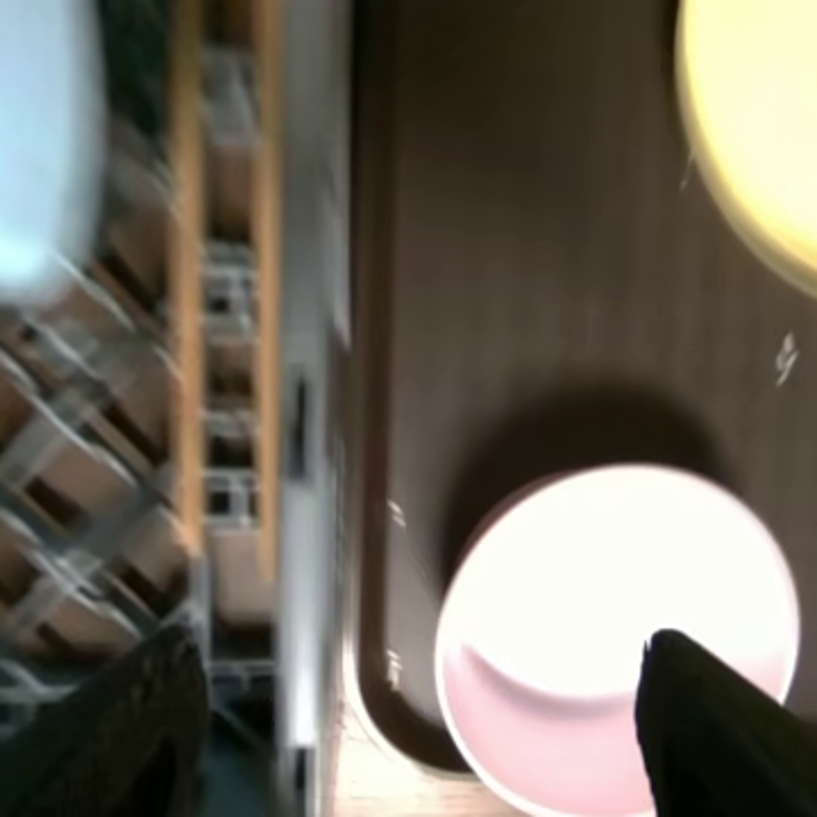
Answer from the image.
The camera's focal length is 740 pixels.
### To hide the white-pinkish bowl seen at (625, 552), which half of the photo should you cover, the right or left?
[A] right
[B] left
A

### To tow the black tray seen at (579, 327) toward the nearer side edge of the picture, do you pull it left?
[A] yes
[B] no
B

